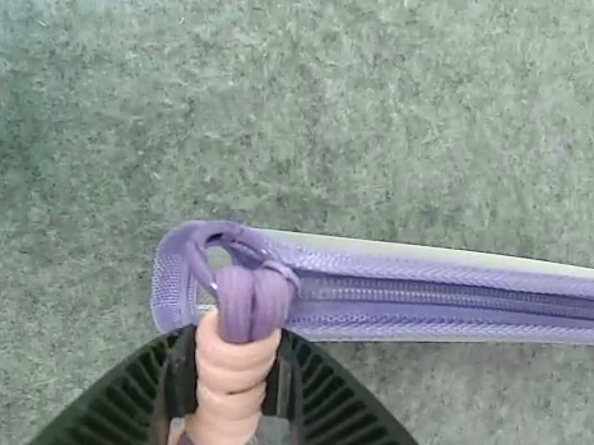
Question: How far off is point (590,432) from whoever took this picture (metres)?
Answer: 0.315 m.

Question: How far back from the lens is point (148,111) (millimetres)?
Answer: 239 mm.

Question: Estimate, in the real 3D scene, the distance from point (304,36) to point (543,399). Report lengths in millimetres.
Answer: 222 mm.

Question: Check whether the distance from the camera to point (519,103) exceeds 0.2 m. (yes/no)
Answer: Yes.

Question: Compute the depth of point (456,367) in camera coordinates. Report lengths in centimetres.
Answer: 28.5 cm.

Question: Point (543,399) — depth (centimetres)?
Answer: 30.4 cm.

